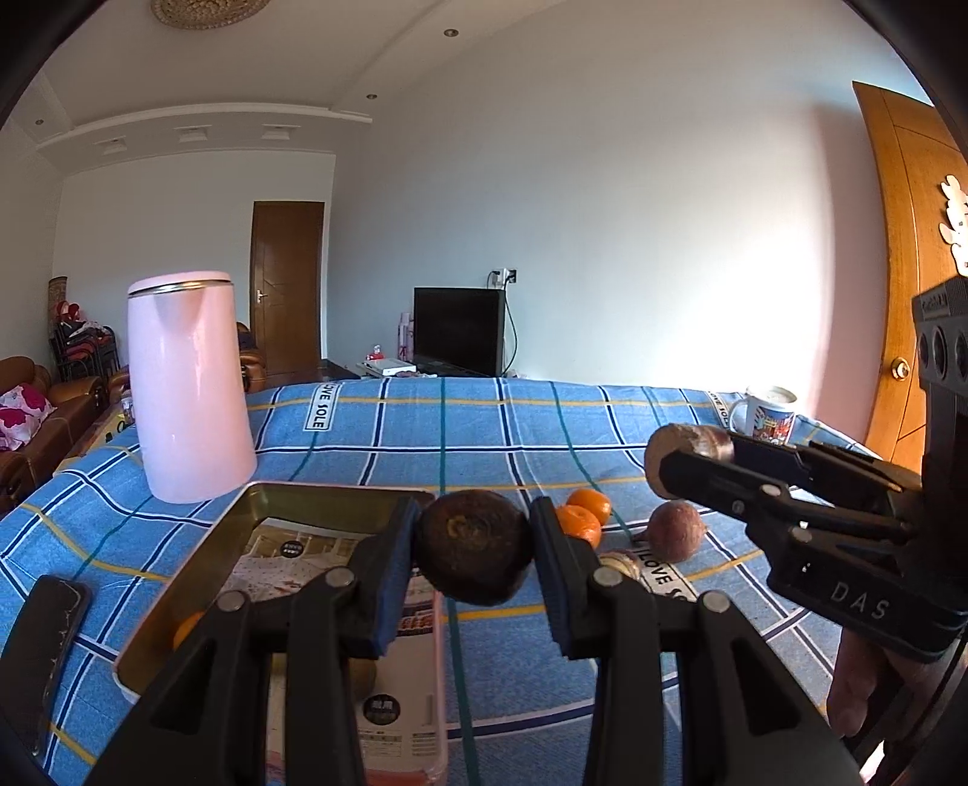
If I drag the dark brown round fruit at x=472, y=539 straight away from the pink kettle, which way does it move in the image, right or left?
right

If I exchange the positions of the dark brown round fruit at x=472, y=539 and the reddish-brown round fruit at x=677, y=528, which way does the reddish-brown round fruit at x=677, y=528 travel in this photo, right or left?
left

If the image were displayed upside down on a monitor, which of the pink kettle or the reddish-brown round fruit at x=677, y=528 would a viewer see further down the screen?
the pink kettle

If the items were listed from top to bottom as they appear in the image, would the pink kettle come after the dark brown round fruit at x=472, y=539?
no

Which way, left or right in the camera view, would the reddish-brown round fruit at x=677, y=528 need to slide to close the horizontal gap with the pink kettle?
left

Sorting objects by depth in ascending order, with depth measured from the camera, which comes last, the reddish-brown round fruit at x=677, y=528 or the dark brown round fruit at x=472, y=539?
the reddish-brown round fruit

